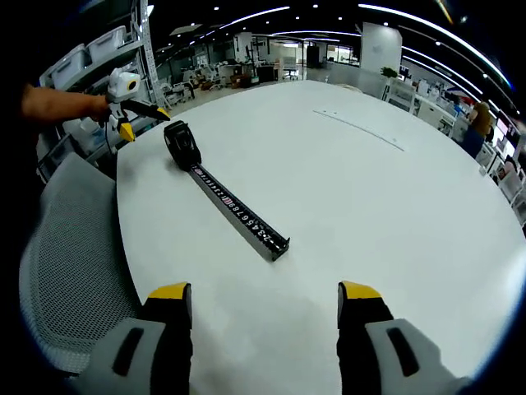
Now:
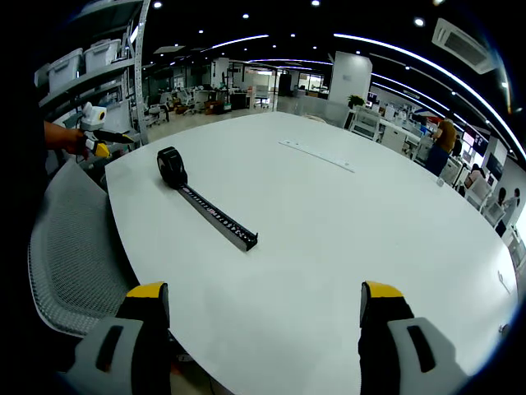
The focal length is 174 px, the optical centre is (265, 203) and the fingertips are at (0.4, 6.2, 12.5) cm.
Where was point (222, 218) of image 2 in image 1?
[241, 211]
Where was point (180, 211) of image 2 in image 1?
[191, 199]
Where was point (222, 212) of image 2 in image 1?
[241, 203]
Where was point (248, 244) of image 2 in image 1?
[275, 253]
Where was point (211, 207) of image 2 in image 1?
[228, 195]
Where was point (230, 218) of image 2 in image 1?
[252, 212]
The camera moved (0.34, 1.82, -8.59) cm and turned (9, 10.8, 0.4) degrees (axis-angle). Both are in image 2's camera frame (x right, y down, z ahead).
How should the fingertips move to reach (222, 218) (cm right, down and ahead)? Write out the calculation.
In image 1: (241, 211)
Lens distortion: small
Without the rotation = (241, 211) rotated by (-9, -10.8, -0.4) degrees = (205, 240)
Parallax in y = 240 - 218 = 22 px
Pixels from centre = 240 - 203 = 37 px
Depth = (focal length * move down - pixels from centre * move ahead) / parallax = (174 * 1.82 - 37 * (-8.59)) / 22 = (316.68 - (-317.83)) / 22 = 634.51 / 22 = 28.8 cm
Right of the camera ~ -7.4 cm
Down from the camera ~ 2.5 cm
Offset = (right, down, depth) - fingertips = (-7.4, 2.5, 28.8) - (0.4, 6.2, 12.5) = (-7.8, -3.7, 16.3) cm
Between the fingers? no
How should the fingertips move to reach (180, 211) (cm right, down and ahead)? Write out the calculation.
In image 1: (191, 199)
Lens distortion: too large to triangulate
Depth by eye ~ 30.9 cm
Right of the camera ~ -16.5 cm
Down from the camera ~ 1.6 cm
Offset = (right, down, depth) - fingertips = (-16.5, 1.6, 30.9) - (0.4, 6.2, 12.5) = (-16.9, -4.6, 18.4) cm
Between the fingers? no
